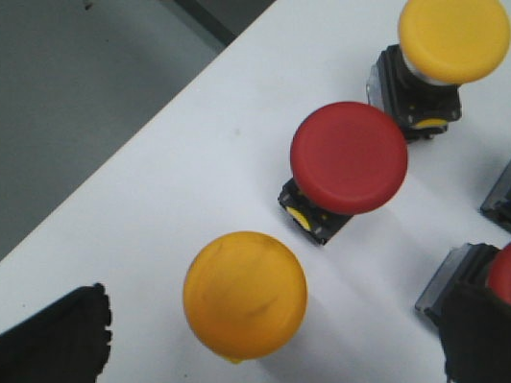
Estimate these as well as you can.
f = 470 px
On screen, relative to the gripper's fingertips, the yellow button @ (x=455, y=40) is higher.
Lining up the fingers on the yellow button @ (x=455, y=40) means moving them 6.1 centimetres right and 6.9 centimetres up.
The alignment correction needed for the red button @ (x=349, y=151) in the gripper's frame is 2.4 centimetres right and 3.7 centimetres up.
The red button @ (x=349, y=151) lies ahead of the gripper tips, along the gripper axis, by 5.1 centimetres.
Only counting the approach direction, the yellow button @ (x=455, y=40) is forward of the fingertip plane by 7.1 centimetres.
